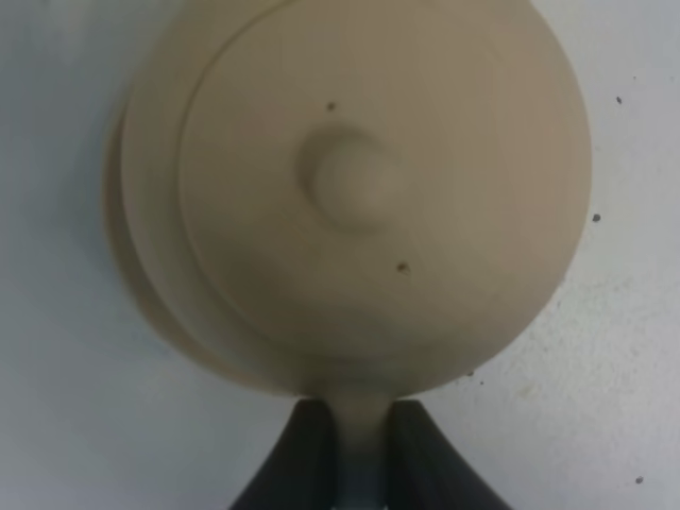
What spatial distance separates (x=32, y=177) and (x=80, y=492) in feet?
0.318

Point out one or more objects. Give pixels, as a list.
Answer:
- saucer plate [114, 211]
- brown teapot [361, 181]

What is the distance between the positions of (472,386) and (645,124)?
8.8 centimetres

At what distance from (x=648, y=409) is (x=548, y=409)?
0.099 ft

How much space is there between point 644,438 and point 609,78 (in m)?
0.108

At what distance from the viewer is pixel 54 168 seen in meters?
0.179

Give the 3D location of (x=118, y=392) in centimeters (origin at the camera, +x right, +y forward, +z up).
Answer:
(-6.6, 19.4, -4.2)

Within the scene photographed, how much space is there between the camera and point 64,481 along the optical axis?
0.200 metres

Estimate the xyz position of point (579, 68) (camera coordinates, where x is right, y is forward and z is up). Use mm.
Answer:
(64, 174, 49)

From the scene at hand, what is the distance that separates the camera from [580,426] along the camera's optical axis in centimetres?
19.8

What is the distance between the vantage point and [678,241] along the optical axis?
0.186m

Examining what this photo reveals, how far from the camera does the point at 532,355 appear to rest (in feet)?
0.632

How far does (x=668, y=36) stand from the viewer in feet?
0.565

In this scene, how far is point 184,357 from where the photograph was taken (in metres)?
0.191

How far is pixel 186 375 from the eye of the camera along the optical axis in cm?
19.3
